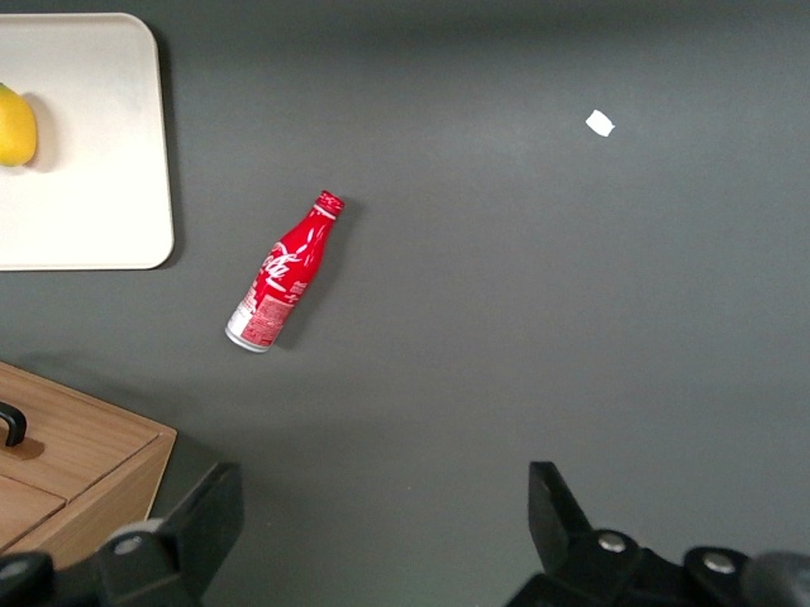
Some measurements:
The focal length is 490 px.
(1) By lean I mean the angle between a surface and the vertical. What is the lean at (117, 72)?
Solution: 89°
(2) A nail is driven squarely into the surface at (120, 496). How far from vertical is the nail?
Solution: 89°
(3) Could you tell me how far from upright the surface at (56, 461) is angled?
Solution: 1°
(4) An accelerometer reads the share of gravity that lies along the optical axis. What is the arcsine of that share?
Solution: 82°
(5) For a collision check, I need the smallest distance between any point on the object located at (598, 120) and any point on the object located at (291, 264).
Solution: 27.8 centimetres
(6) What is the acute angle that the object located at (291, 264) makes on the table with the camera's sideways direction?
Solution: 56°
